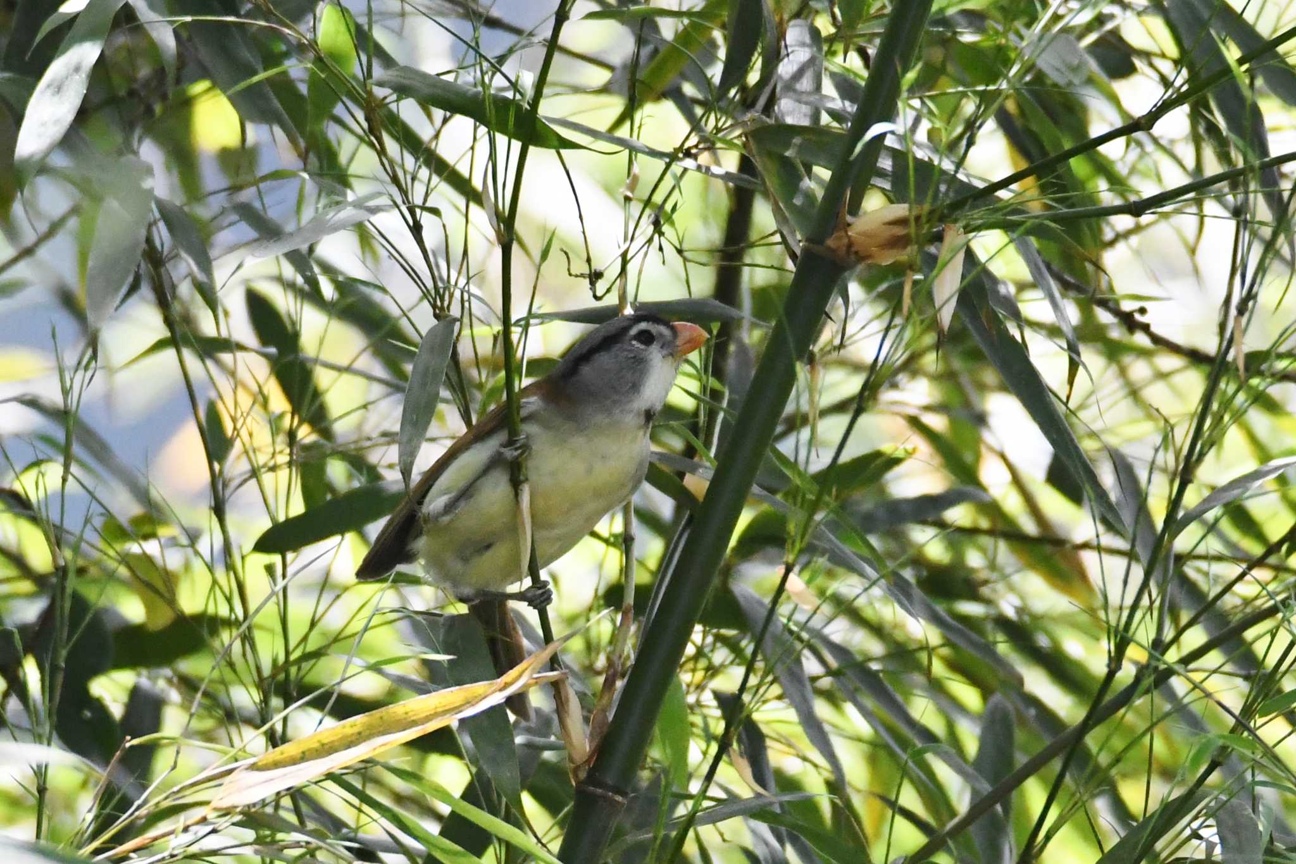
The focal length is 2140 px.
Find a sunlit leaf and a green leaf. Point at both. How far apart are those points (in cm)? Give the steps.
Sunlit leaf: pixel (472, 105), depth ≈ 60.7 cm
Green leaf: pixel (1031, 389), depth ≈ 61.3 cm
Difference in the image plane ≈ 17.9 cm
Depth difference = 61.3 − 60.7 = 0.6 cm
Total distance = √(difference in the image plane² + depth difference²) = √(17.9² + 0.6²) = 17.9 cm
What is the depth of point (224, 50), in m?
0.682
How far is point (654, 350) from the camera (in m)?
0.798
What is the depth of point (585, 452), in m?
0.750
